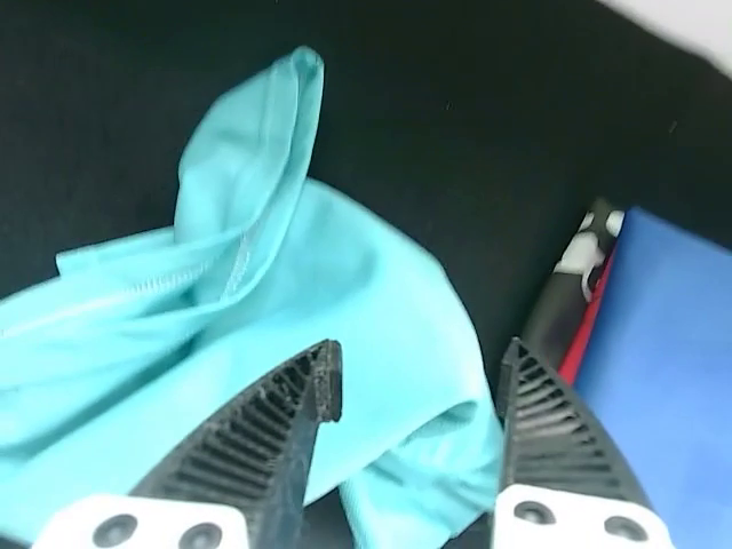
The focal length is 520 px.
From the lens, the spot at pixel (348, 64) is about 29.5 centimeters away.
The depth of the spot at pixel (146, 164) is 27.2 centimeters.
The depth of the spot at pixel (538, 52) is 31.4 centimeters.
Looking through the camera, the spot at pixel (573, 342) is about 25.9 centimeters away.
Along the camera's viewing axis, the spot at pixel (563, 285) is 27.5 centimeters out.
